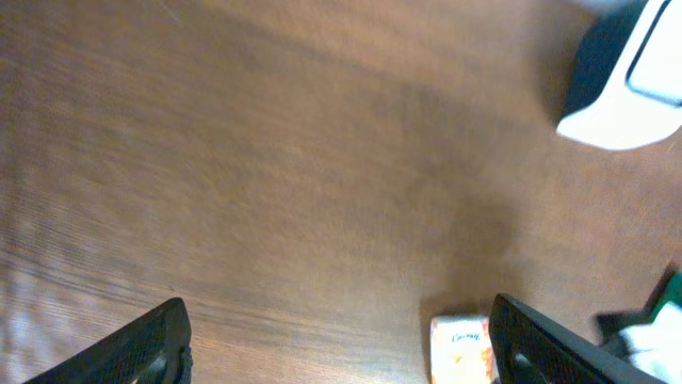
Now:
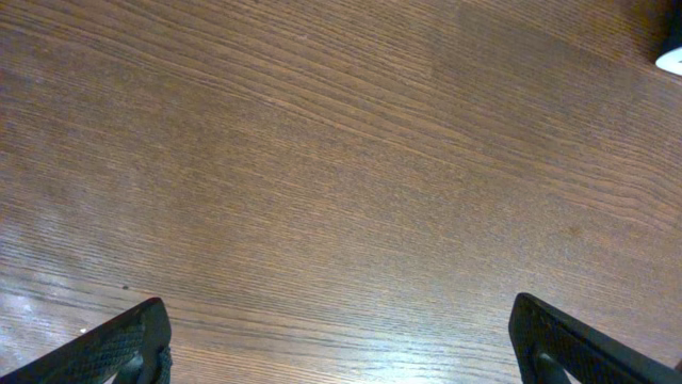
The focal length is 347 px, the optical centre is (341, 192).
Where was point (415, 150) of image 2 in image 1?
[392, 186]
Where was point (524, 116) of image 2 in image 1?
[470, 163]
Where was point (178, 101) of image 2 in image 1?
[223, 149]
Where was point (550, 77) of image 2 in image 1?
[486, 136]
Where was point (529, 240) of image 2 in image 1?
[481, 256]
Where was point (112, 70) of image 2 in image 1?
[179, 127]
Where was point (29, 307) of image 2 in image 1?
[95, 304]
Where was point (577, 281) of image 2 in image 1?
[522, 290]
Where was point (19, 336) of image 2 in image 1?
[82, 327]
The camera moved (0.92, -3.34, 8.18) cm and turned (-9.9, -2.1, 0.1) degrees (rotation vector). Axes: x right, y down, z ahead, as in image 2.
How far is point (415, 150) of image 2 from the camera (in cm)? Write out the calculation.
In image 1: (392, 186)
Lens distortion: small
Without the rotation = (392, 186) rotated by (9.9, 2.1, -0.1) degrees = (406, 125)
Disparity in y = 125 - 150 = -25 px
Pixels from centre = 125 - 192 = -67 px
Depth = (focal length × move down - pixels from centre × move ahead) / disparity = (347 × (-3.34) - (-67) × 8.18) / (-25) = (-1158.98 - (-548.06)) / (-25) = -610.92 / (-25) = 24.4 cm
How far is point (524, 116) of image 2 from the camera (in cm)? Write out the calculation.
In image 1: (470, 163)
Lens distortion: small
Without the rotation = (470, 163) rotated by (9.9, 2.1, -0.1) degrees = (489, 100)
Disparity in x = 489 - 524 = -35 px
Pixels from centre = 489 - 341 = 148 px
Depth = (focal length × move right - pixels from centre × move ahead) / disparity = (347 × 0.92 - 148 × 8.18) / (-35) = (319.24 - 1210.64) / (-35) = -891.4 / (-35) = 25.5 cm
